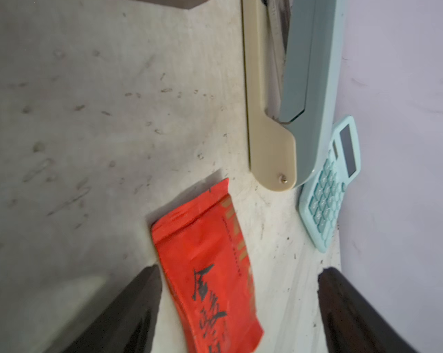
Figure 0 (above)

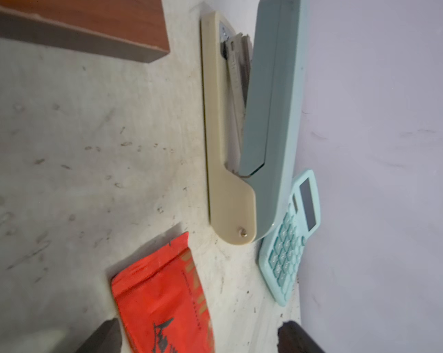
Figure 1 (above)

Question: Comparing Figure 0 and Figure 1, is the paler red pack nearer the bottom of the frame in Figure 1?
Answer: yes

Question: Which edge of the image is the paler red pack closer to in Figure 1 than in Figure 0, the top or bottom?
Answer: bottom

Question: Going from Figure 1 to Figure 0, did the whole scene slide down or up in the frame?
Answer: up

